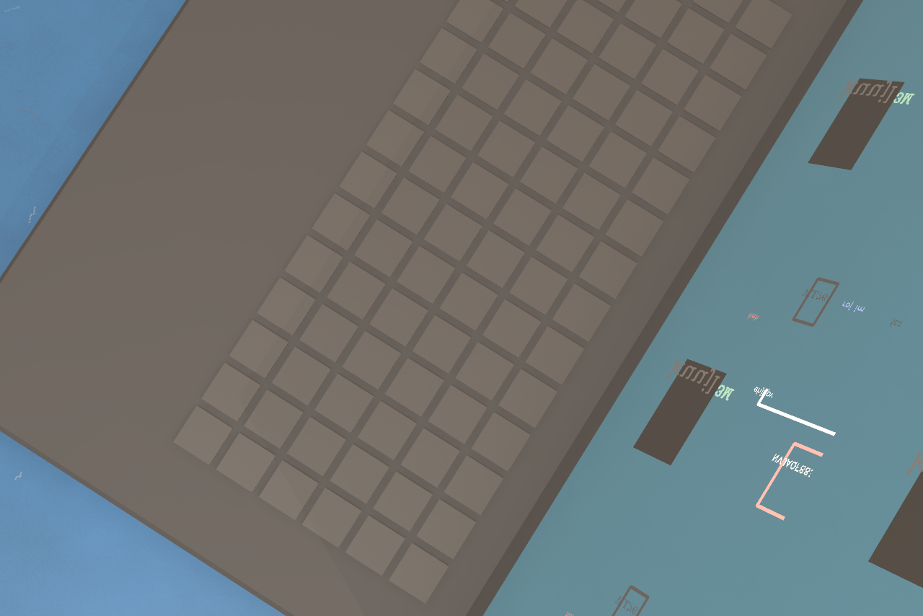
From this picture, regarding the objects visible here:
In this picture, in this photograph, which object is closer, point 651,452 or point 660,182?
point 651,452

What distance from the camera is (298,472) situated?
0.569m

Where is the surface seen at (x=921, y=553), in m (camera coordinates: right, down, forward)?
(0.127, 0.068, 0.425)

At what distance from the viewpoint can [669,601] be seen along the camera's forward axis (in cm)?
48.9

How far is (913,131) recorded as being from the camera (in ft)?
1.709

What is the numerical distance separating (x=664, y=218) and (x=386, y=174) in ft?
0.349

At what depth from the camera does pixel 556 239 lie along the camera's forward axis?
57.9 centimetres

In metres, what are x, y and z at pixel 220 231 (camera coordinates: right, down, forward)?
(-0.091, -0.029, 0.581)

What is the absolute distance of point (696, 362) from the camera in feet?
1.776

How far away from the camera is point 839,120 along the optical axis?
0.554 metres

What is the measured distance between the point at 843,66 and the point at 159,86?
258 mm

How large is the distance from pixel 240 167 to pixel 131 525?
0.464 ft

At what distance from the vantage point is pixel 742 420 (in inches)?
20.00

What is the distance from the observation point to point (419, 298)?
1.895ft

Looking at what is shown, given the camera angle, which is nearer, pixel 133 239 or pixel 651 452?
pixel 651 452

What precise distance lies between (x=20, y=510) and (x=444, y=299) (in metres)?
0.179

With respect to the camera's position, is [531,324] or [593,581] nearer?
[593,581]

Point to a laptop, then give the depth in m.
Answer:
[500, 306], 0.577 m
